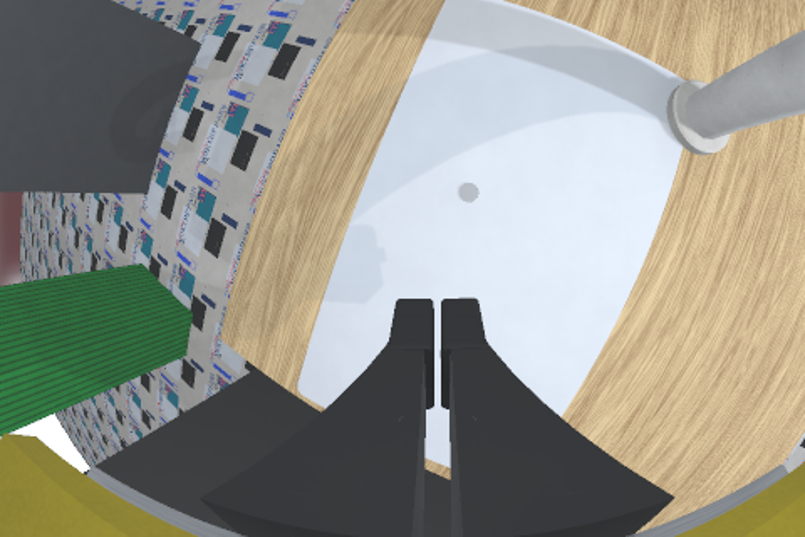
In the tool frame, what's the up-or-down component of the offset to the surface at column 557, row 89 from the tool axis? I need it in centimetres. No need to be exact.
It's 8cm up.
In this wrist-cam shot, is the coin right of the fingers?
Yes.
Does the surface at column 567, row 292 lie closer than 70cm to the tips of the claw?
Yes.
In order to align with the surface at column 557, row 89, should the arm translate left or right?
I'm going with right.
Are the gripper fingertips closer than 60cm to the surface at column 669, row 224?
Yes.
How far in front of the end effector tip, along its axis, is the coin? I need it in centimetres. No need to be exact.
Something like 29cm.
